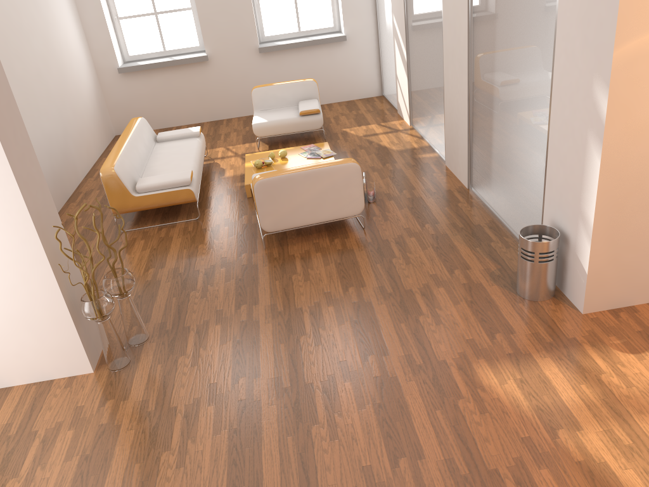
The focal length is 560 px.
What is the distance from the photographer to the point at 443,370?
10.7 ft

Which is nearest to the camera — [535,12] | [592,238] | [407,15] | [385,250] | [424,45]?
[592,238]

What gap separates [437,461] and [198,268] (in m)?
2.69

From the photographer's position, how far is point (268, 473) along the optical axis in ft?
9.10

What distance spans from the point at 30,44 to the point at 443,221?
4.90 m

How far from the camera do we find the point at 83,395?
11.3 ft

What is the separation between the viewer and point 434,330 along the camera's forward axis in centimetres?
360

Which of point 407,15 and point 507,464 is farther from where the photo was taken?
point 407,15

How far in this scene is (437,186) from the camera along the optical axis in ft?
18.4

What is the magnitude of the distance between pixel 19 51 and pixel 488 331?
18.0ft

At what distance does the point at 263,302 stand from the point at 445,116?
2947 millimetres

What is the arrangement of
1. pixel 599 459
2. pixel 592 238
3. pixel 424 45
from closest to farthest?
1. pixel 599 459
2. pixel 592 238
3. pixel 424 45

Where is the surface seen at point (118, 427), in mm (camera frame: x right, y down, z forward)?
(-1163, 1038, 3179)

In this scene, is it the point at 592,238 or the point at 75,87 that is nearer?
the point at 592,238

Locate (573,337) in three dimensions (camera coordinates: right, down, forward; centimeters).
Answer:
(150, 57, 338)

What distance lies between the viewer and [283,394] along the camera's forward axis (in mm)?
3256

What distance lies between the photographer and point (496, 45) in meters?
4.28

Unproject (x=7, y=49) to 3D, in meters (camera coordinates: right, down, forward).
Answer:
(-3.17, -1.94, 5.62)

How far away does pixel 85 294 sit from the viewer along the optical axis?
11.4ft

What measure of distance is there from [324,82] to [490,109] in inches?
184

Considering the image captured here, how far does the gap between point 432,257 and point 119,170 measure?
10.0 ft

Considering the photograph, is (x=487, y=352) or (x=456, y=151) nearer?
(x=487, y=352)

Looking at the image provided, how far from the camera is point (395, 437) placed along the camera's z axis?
113 inches
